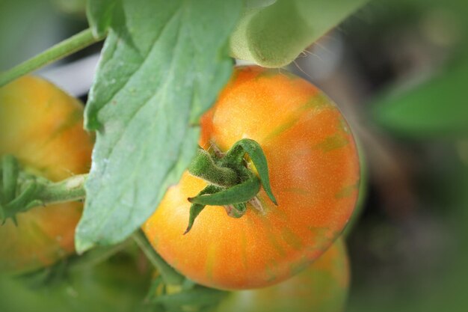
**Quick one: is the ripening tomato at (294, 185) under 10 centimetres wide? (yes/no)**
yes

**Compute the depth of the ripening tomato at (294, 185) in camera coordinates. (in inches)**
Roughly 9.7 inches from the viewpoint.

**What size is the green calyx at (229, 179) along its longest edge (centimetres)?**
close to 2.9 centimetres

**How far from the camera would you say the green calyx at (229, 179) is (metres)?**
0.239 metres from the camera.

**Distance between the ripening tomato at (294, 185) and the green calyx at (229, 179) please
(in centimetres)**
Straight line: 1.9 centimetres.

